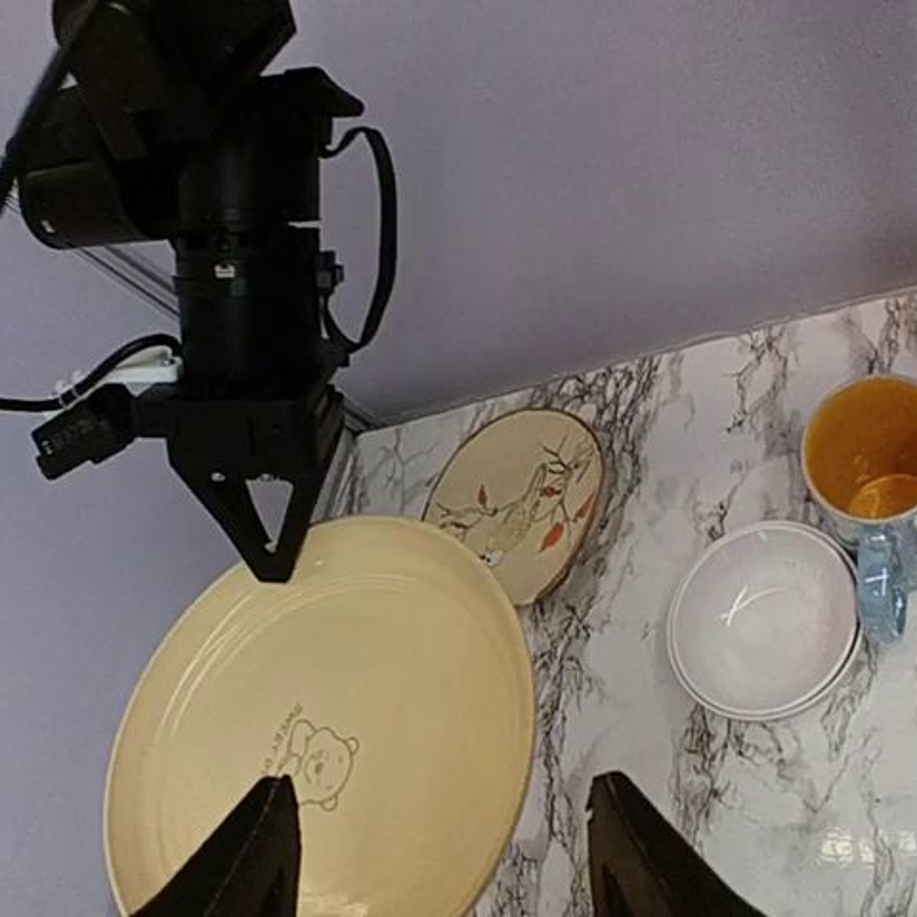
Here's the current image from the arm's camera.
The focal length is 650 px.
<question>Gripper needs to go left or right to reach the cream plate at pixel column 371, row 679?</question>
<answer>Left</answer>
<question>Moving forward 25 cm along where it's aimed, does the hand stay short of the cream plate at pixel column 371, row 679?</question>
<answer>No</answer>
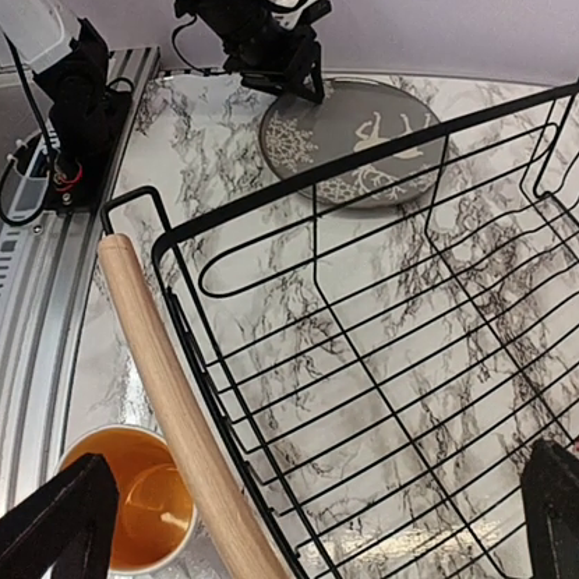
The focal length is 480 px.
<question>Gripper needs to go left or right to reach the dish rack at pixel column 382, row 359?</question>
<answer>Right</answer>
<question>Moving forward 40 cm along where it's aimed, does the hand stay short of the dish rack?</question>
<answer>No</answer>
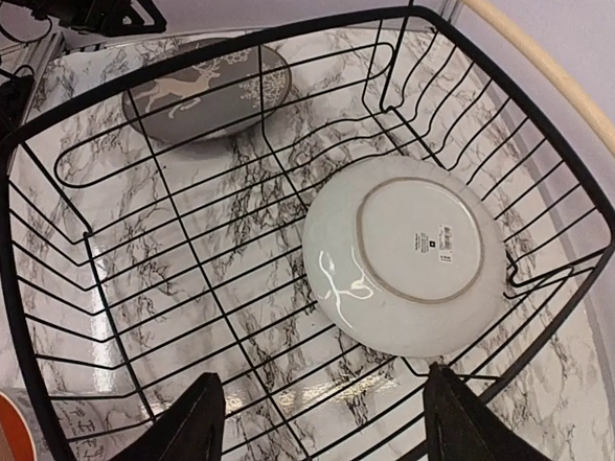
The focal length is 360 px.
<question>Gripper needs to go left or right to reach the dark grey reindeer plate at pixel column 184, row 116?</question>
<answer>Left</answer>
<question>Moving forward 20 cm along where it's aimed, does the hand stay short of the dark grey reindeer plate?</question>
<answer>Yes</answer>
